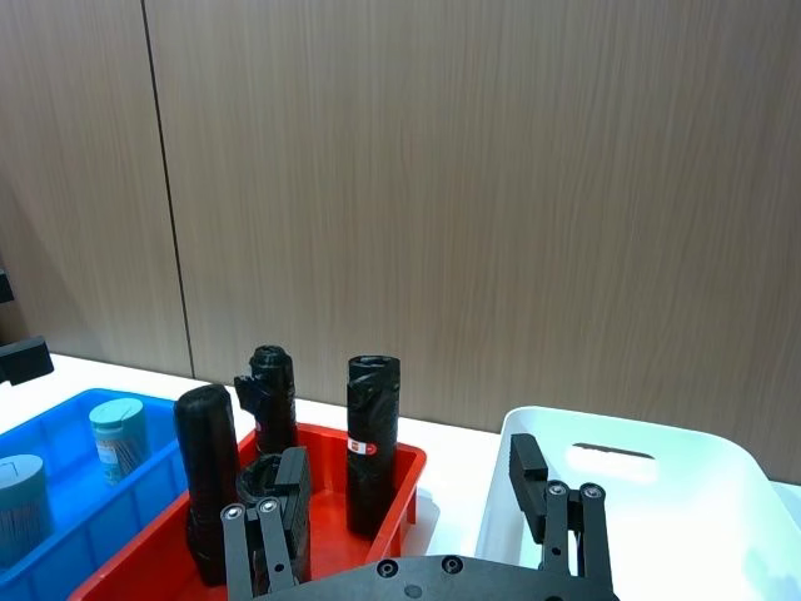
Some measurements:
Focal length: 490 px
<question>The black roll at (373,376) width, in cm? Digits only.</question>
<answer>4.1</answer>
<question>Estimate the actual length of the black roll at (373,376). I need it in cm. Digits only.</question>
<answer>16.3</answer>
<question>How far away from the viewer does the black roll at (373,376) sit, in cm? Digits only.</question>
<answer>41.3</answer>
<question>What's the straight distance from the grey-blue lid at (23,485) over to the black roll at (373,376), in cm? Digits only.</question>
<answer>29.3</answer>
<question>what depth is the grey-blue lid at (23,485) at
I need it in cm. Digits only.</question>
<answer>39.1</answer>
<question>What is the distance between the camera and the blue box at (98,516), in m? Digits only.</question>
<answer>0.385</answer>
